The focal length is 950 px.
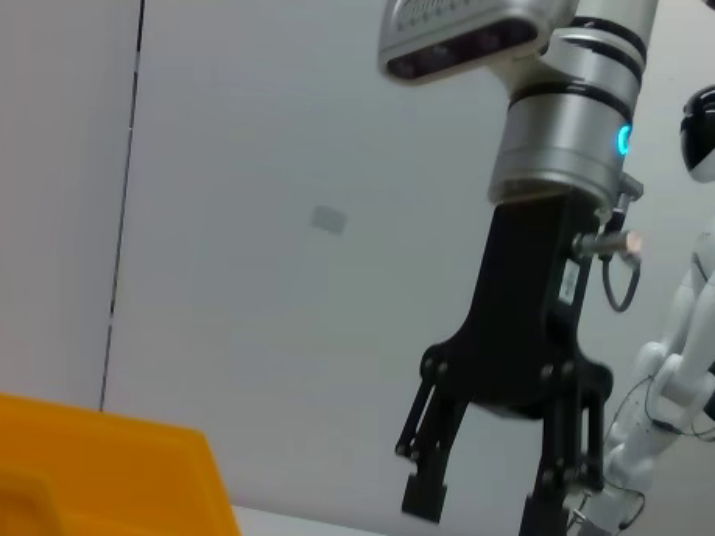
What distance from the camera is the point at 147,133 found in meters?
0.877

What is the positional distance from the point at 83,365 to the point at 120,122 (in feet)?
0.740

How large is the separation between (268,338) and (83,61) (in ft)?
0.945

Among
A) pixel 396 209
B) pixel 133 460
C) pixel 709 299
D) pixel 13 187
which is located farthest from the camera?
pixel 709 299

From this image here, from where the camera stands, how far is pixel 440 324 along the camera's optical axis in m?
0.821

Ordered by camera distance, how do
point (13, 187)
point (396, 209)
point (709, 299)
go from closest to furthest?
point (13, 187) → point (396, 209) → point (709, 299)

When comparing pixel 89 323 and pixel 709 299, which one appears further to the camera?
pixel 709 299

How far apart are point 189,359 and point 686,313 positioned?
5.040 feet

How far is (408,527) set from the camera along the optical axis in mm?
821

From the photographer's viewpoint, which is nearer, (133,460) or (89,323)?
(133,460)

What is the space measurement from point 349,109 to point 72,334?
0.315 meters

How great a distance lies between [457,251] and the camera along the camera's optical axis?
82.0 centimetres

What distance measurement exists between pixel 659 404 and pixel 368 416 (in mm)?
1157

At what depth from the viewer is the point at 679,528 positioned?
2509 mm

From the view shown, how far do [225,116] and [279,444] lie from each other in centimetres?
30.2

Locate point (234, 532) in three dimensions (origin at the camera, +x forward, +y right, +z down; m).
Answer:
(0.529, -0.069, 0.148)

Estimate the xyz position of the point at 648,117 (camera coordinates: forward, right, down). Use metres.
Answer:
(2.497, 0.746, -0.386)

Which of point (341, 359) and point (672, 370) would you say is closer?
point (341, 359)

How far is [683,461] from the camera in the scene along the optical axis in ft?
8.234

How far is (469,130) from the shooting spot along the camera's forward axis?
81.9 centimetres

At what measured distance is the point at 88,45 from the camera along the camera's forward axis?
80.6 cm

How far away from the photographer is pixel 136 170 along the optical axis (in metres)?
0.880

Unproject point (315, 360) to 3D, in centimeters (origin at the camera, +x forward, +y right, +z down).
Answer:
(84.3, -3.7, 8.3)
